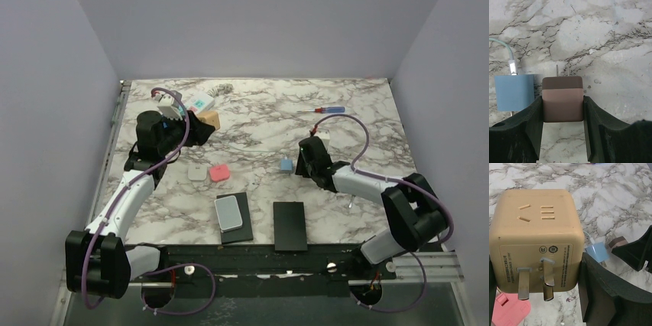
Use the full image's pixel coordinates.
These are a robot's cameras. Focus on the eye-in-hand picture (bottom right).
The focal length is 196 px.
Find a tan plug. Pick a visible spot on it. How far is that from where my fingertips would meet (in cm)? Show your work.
Where the fingertips would meet: pixel (539, 257), depth ~ 14.9 cm
Tan plug: pixel (535, 225), depth ~ 11.2 cm
Ahead = object depth - fingertip depth = 11.2 - 14.9 = -3.7 cm
Right of the fingertips ~ -0.1 cm
Down from the fingertips ~ -2.3 cm
Distance = sqrt(ahead**2 + right**2 + down**2) = sqrt((-3.7)**2 + (-0.1)**2 + (-2.3)**2) = 4.4 cm
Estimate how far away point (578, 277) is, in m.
0.134
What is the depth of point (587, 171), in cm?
57.3
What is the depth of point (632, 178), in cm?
67.4
